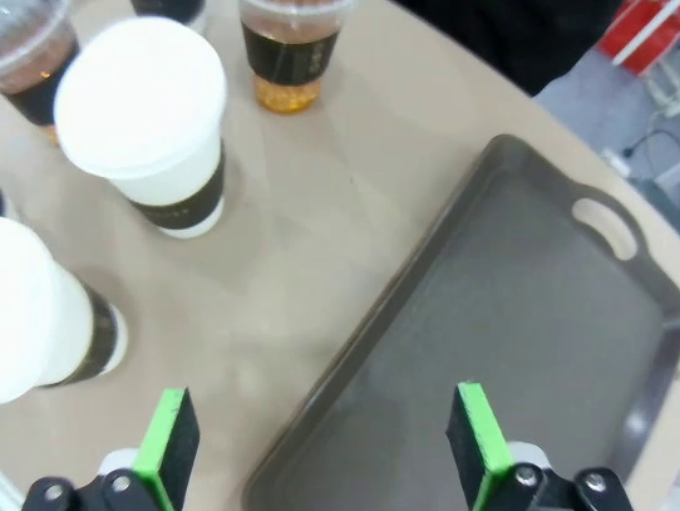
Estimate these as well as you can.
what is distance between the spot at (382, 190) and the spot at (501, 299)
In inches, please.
approximately 5.4 in
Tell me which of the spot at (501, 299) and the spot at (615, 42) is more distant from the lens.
the spot at (615, 42)
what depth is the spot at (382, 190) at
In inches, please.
approximately 14.9 in
